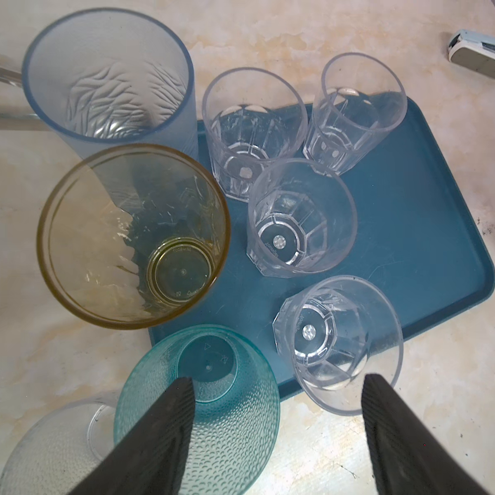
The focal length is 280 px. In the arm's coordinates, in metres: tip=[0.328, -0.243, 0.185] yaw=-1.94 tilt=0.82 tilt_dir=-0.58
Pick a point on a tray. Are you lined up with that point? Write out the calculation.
Tray: pixel (418, 253)
Going straight down, the gripper lands at: (249, 371)
Offset right in the picture ≈ 0.210 m
Offset up in the picture ≈ 0.105 m
Picture right, in the arm's axes = (cos(yaw), sin(yaw)) = (cos(-1.94), sin(-1.94)) = (-0.361, -0.933)
Picture up, in the arm's axes = (-sin(yaw), cos(yaw)) = (0.933, -0.361)
Move = offset right * picture right + offset up * picture up = 0.210 * (-0.361, -0.933) + 0.105 * (0.933, -0.361) = (0.022, -0.234) m
New position = tip + move = (0.328, -0.243) + (0.022, -0.234) = (0.350, -0.477) m
Length of the move = sqrt(0.022^2 + (-0.234)^2) = 0.235 m
Lined up (within 0.02 m)? 0.235 >= 0.02, so no
